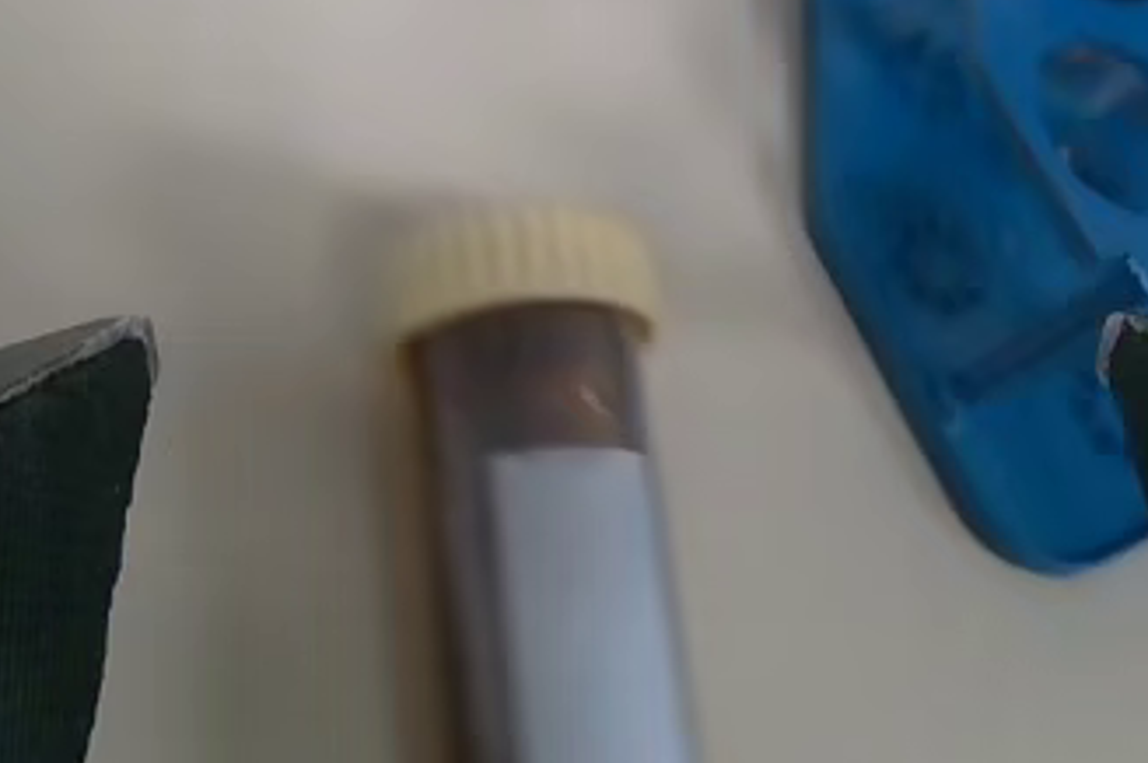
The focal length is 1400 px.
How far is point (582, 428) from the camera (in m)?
0.157
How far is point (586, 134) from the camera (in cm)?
21.0
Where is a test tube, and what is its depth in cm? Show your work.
Pixel: (526, 302)
Edges: (450, 657), (676, 632)
Size in pixels = √((676 - 450)² + (657 - 632)²) = 227 px
Real size ≈ 2.5 cm
Distance = focal length × real size / size in pixels = 1400 × 2.5 / 227 = 15.4 cm
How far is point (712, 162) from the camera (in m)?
0.219
